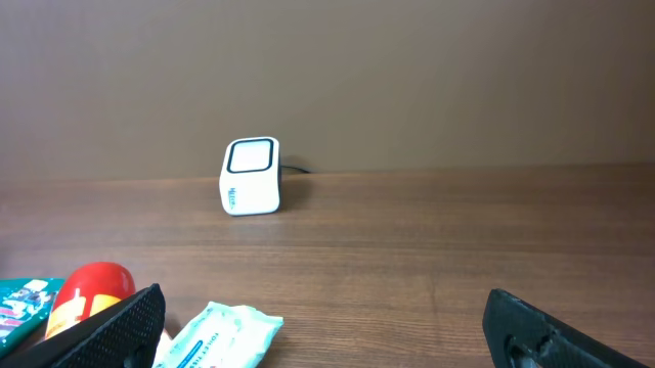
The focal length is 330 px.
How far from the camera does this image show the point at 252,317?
0.294 metres

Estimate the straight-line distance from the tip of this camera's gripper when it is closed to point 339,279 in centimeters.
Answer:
28.9

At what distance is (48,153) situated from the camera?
0.686 metres

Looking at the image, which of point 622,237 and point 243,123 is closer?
point 622,237

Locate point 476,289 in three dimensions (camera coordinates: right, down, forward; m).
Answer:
(0.158, 0.111, 0.344)

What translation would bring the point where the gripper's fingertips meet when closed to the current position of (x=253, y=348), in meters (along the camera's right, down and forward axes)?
(-0.058, 0.101, 0.177)

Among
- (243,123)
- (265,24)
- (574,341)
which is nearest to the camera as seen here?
(574,341)

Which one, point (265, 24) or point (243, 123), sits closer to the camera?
point (265, 24)

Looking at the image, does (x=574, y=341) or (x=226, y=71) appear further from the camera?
(x=226, y=71)

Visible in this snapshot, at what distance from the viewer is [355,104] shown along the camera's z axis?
580 millimetres

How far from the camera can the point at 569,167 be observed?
0.583 meters

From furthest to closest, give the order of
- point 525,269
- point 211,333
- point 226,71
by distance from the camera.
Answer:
point 226,71
point 525,269
point 211,333

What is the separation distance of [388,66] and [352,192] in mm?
216

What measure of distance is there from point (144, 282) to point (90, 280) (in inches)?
4.75

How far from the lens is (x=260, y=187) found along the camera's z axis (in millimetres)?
499

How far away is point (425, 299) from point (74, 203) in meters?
0.633

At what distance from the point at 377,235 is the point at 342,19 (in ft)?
1.115

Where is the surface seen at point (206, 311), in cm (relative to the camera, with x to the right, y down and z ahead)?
(-10.7, 11.6, 29.8)

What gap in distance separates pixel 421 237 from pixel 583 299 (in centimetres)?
17.4

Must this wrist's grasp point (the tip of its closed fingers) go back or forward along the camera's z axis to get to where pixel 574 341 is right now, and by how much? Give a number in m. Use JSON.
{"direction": "back", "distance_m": 0.031}

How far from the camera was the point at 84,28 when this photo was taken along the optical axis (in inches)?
22.28

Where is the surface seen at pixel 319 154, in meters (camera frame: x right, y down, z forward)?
(-0.009, -0.053, 0.628)

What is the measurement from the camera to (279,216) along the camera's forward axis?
50.9 cm

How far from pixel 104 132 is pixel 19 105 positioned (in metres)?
0.169

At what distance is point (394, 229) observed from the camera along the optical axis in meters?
0.454

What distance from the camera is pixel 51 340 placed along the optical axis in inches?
2.48

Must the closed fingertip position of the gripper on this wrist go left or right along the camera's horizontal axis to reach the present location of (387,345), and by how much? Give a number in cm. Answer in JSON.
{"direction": "right", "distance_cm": 5.6}
